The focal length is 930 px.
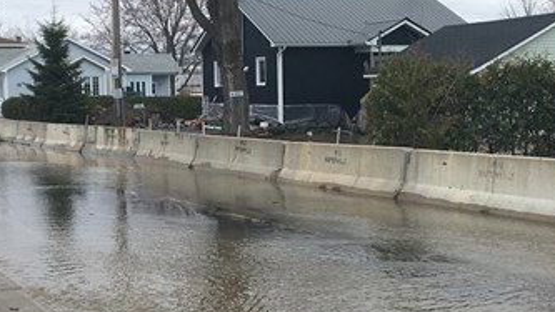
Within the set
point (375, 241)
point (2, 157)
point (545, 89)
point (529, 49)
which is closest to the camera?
point (375, 241)

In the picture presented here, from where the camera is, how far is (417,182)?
635 inches

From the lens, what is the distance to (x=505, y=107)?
61.3 ft

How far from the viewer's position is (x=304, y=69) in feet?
139

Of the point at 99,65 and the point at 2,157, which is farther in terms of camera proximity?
the point at 99,65

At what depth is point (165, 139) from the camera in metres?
26.8

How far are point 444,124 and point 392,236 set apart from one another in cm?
696

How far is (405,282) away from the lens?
30.4ft

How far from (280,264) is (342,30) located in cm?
3421

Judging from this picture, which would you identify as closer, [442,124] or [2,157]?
[442,124]

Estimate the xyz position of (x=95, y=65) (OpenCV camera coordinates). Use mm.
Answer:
(-13996, -6935, 71446)

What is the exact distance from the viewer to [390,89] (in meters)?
19.2

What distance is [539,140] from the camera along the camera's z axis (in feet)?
61.5

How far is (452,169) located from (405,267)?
567 cm

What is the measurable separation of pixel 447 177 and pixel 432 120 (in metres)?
3.69

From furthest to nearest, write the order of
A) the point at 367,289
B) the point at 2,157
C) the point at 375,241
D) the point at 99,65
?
the point at 99,65 > the point at 2,157 > the point at 375,241 > the point at 367,289

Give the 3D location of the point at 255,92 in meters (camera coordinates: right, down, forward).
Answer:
(-1.03, -3.00, 44.25)

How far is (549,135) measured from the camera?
1875cm

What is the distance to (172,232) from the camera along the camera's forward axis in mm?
12747

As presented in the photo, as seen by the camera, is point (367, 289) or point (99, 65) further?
point (99, 65)

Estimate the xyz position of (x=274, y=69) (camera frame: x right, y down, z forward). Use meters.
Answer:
(-0.16, -3.96, 42.74)

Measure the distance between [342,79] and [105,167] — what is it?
2003cm

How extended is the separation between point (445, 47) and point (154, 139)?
559 inches
